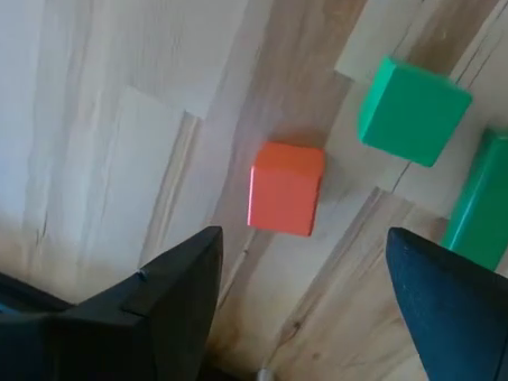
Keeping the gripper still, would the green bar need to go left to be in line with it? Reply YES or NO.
YES
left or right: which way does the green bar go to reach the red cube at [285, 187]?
left
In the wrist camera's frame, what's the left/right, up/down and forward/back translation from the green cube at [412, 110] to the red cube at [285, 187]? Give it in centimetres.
4.5 cm left, 2.8 cm down and 2.8 cm forward
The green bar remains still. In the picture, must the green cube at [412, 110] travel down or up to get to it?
down
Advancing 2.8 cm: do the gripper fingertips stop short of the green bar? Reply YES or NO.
YES
